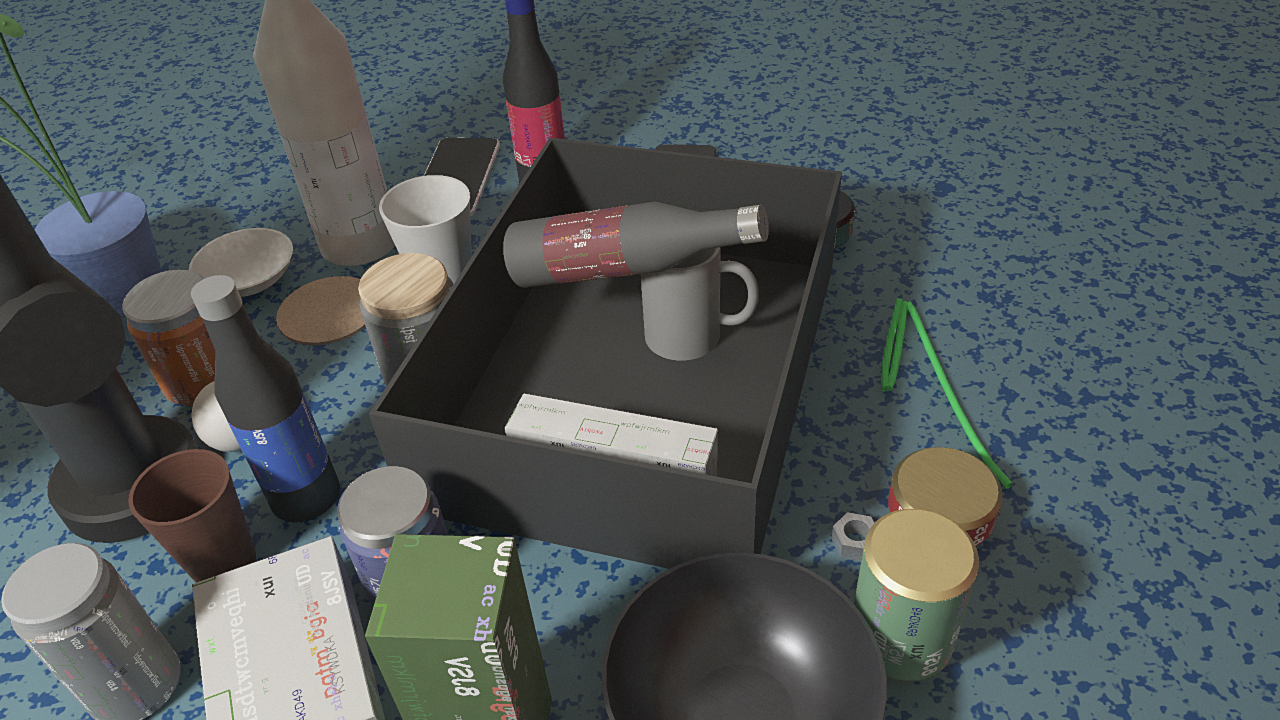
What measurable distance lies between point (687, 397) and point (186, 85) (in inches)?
36.92

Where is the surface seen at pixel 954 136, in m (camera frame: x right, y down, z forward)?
(0.380, -0.270, 1.222)

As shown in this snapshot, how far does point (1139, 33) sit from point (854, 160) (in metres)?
0.512

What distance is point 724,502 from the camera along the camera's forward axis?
71.9 cm

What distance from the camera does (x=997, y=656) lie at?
2.393 ft

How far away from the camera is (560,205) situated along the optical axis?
109.5 cm

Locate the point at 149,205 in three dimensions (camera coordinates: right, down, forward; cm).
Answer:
(-58.5, -18.4, 120.7)

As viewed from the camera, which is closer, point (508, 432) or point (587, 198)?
point (508, 432)

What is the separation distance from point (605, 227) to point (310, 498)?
1.094 feet

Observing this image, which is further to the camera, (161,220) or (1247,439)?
(161,220)

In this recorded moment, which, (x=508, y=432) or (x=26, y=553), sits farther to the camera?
(x=26, y=553)

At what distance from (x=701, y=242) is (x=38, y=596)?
53.6cm

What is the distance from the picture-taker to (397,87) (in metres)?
1.383

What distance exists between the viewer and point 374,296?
0.878 meters

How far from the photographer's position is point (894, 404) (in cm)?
91.2

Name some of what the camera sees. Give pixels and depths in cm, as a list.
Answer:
- coaster [322,311]: 104.2 cm

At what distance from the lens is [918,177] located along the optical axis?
116.5 centimetres

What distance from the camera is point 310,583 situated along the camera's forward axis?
2.425 ft
